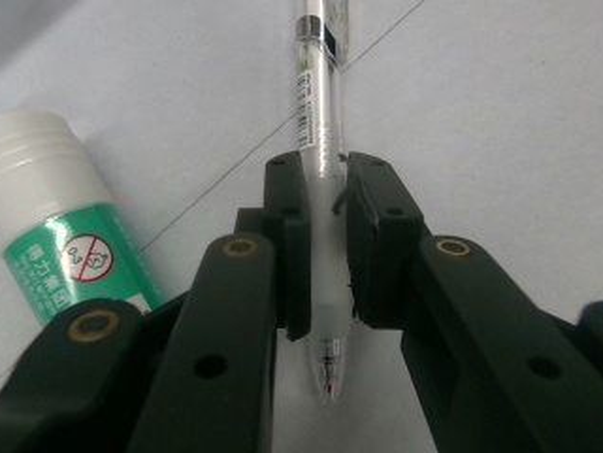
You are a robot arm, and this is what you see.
| camera range to point (76, 231) | 83 mm |
| estimated 3D distance, point (232, 240) to point (532, 359) | 52 mm |
| 3D distance between point (104, 108) and point (366, 274) | 83 mm |
